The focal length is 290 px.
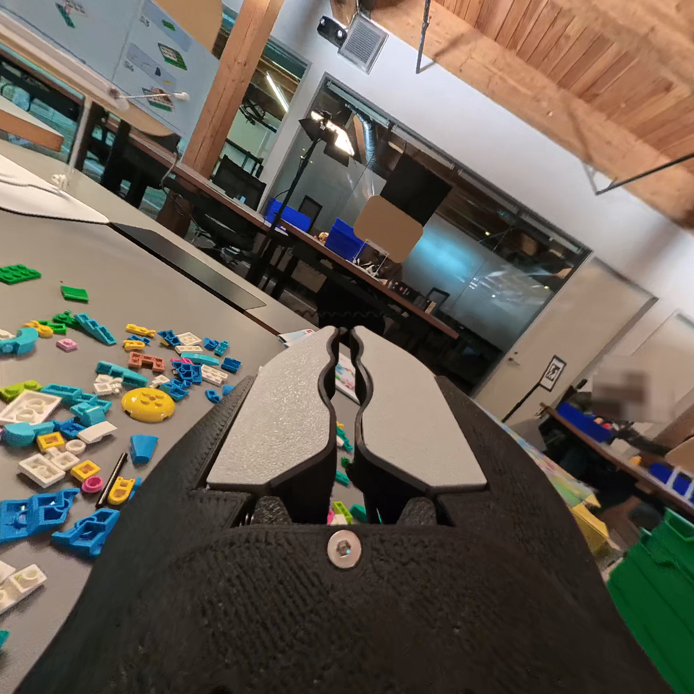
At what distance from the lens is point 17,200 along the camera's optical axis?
34.3 centimetres

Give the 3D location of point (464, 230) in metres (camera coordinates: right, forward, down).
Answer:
(1.458, 3.618, -1.444)

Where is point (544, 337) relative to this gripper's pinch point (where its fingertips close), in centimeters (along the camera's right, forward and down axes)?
(253.0, 359.3, -11.3)

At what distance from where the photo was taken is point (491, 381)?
3.938 meters

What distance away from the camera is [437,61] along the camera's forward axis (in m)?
3.112

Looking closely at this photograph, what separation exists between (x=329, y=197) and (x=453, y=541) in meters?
4.169

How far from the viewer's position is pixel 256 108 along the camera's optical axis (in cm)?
367.0

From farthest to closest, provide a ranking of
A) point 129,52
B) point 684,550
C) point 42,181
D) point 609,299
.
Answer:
point 609,299
point 42,181
point 129,52
point 684,550

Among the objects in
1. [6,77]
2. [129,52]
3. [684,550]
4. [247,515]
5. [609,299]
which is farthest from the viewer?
[609,299]

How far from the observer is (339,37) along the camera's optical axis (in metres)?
3.139

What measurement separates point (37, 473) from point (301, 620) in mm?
162

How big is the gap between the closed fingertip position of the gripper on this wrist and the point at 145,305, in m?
0.276

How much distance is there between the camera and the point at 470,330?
3.862m

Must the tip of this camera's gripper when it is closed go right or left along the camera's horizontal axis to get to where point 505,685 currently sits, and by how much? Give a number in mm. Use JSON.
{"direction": "right", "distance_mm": 20}

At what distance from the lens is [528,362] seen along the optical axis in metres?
3.832

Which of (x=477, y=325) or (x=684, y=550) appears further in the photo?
(x=477, y=325)

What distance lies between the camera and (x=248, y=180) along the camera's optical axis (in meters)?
2.831

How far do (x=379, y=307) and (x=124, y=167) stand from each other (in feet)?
6.578

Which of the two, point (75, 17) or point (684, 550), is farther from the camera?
point (75, 17)

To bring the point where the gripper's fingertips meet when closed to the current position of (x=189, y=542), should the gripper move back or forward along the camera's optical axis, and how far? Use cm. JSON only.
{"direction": "back", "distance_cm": 9.0}

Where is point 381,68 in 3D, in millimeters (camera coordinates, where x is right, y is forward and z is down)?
(388, 3236, -3092)

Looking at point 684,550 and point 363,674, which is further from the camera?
point 684,550

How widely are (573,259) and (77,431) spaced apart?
4.549m

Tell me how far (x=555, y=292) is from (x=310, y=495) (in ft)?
14.567

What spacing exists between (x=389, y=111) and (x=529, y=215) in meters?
2.042

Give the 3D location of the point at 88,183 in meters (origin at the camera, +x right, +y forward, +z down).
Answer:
(-0.505, 0.568, -0.319)

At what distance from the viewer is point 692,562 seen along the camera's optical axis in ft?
0.708
